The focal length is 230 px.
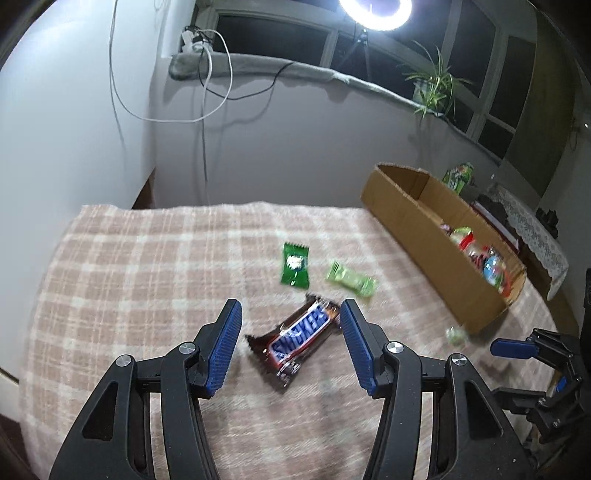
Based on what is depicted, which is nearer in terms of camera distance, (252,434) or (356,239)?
(252,434)

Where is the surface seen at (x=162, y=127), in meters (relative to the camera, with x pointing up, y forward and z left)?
(0.313, 0.473, 0.343)

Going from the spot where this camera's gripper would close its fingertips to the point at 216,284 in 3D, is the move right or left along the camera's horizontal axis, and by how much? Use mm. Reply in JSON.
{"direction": "left", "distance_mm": 61}

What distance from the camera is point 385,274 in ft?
0.74

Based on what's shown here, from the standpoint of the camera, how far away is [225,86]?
1.457ft

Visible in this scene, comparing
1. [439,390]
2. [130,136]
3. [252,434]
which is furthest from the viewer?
[130,136]

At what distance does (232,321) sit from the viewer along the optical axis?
0.340 ft

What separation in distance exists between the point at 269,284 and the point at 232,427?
4.59 inches

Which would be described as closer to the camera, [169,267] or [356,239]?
[169,267]

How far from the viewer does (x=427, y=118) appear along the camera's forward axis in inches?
23.71

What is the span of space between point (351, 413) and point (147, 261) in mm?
202

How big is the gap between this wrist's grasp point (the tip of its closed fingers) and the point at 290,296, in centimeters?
5.3

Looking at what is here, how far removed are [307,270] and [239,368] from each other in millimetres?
102

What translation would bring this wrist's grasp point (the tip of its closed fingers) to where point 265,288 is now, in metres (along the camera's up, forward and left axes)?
(0.000, 0.053, 0.022)

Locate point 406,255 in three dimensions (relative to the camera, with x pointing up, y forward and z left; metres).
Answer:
(-0.012, 0.258, -0.143)

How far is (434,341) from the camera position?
0.17 meters

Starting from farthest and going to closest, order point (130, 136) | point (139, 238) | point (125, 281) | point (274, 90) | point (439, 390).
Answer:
1. point (274, 90)
2. point (130, 136)
3. point (139, 238)
4. point (125, 281)
5. point (439, 390)

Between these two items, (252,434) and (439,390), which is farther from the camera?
(252,434)

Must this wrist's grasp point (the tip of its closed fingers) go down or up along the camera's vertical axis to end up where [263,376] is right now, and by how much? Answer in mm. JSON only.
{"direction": "down", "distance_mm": 51}

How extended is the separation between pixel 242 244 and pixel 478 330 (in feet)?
0.87

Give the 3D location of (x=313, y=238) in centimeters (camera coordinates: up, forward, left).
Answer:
(0.7, 24.2, -2.2)

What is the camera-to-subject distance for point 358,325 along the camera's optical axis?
9.6 cm

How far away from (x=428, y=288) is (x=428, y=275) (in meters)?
0.02

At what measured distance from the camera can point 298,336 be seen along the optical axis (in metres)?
0.14

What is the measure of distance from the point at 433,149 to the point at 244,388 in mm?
940

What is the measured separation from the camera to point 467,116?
1.34 m

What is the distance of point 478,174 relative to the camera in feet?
2.75
